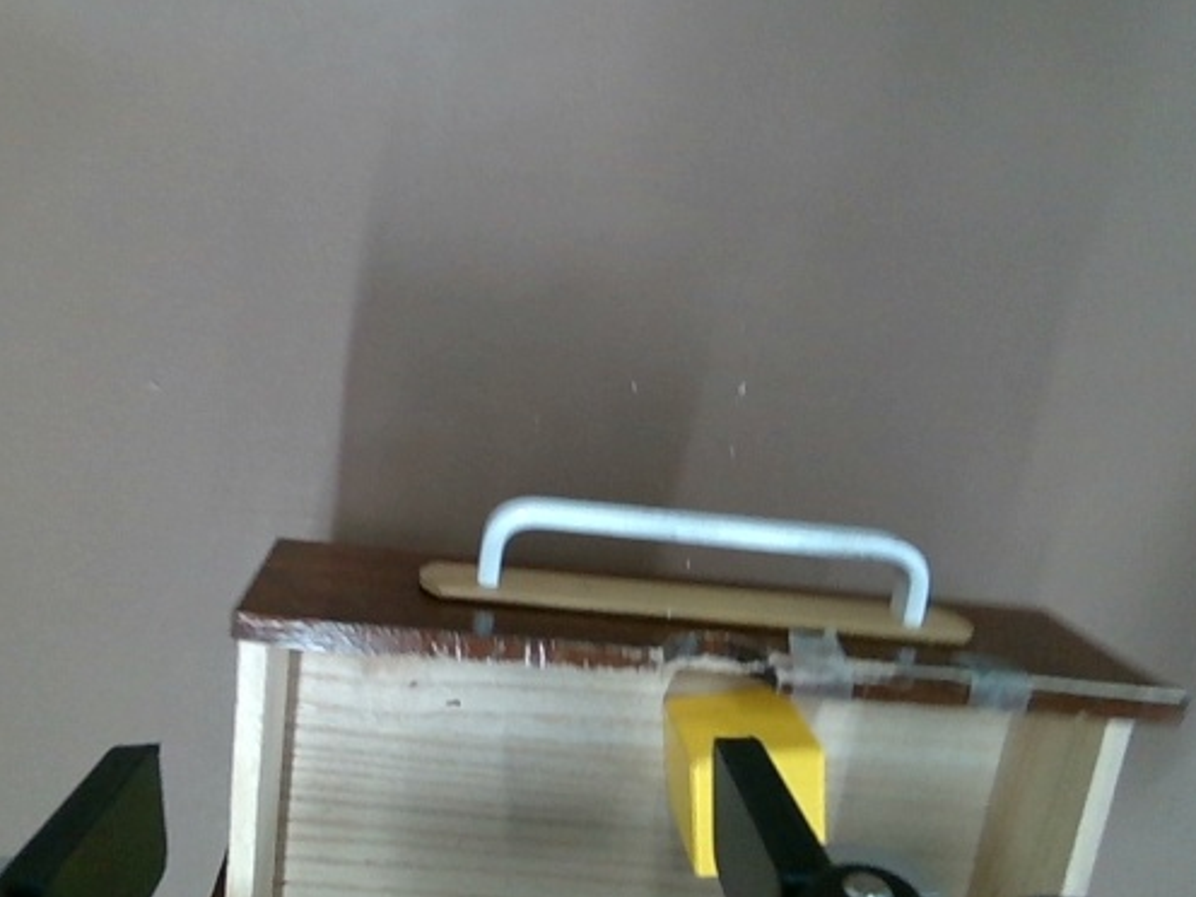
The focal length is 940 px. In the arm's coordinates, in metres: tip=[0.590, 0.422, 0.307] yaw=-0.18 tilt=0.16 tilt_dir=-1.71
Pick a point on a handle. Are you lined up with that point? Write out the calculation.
Handle: at (536, 512)
Where the gripper would land: (468, 370)
Error right in the picture ≈ 0.026 m
Error up in the picture ≈ -0.020 m
Picture right, in the arm's axes = (cos(yaw), sin(yaw)) = (cos(-0.18), sin(-0.18)) = (0.984, -0.179)
Picture up, in the arm's axes = (-sin(yaw), cos(yaw)) = (0.179, 0.984)
Move = error right · picture right + error up · picture up = 0.026 · (0.984, -0.179) + (-0.020) · (0.179, 0.984) = (0.022, -0.024) m
Target = tip + move = (0.590, 0.422) + (0.022, -0.024) = (0.612, 0.398) m
Distance to move = √(0.022² + (-0.024)²) = 0.033 m
Lined up (within 0.02 m)? 0.033 ≥ 0.02, so no
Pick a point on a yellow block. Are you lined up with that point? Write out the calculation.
Yellow block: at (751, 710)
Where the gripper would land: (468, 370)
Error right in the picture ≈ 0.109 m
Error up in the picture ≈ -0.105 m
Picture right, in the arm's axes = (cos(yaw), sin(yaw)) = (cos(-0.18), sin(-0.18)) = (0.984, -0.179)
Picture up, in the arm's axes = (-sin(yaw), cos(yaw)) = (0.179, 0.984)
Move = error right · picture right + error up · picture up = 0.109 · (0.984, -0.179) + (-0.105) · (0.179, 0.984) = (0.088, -0.123) m
Target = tip + move = (0.590, 0.422) + (0.088, -0.123) = (0.678, 0.299) m
Distance to move = √(0.088² + (-0.123)²) = 0.151 m
Lined up (within 0.02 m)? 0.151 ≥ 0.02, so no
